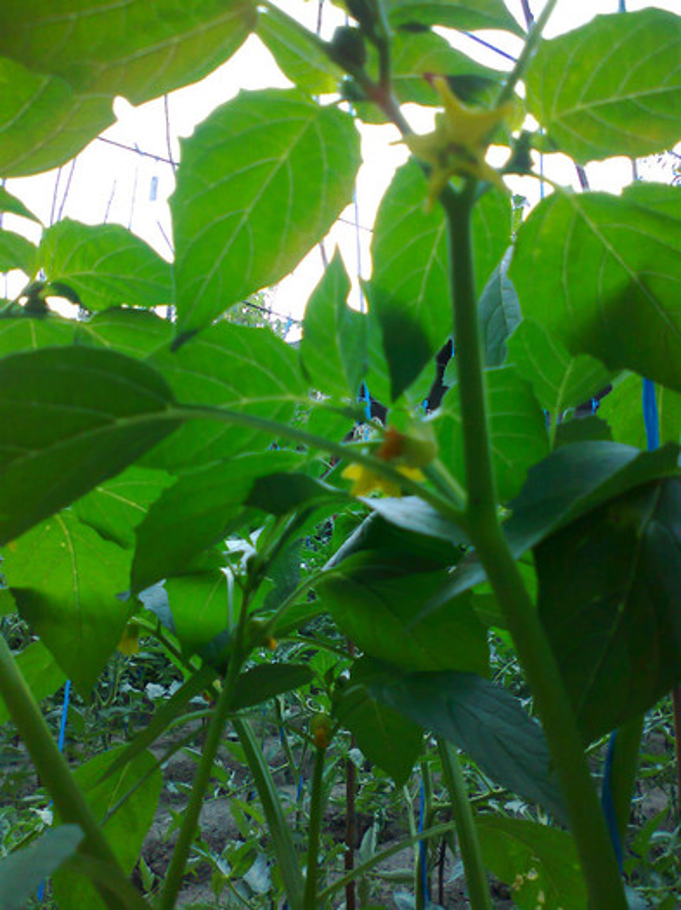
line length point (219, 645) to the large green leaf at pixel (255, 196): 6.7 inches
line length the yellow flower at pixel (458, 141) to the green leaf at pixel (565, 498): 3.6 inches
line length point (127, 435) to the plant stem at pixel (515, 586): 4.2 inches
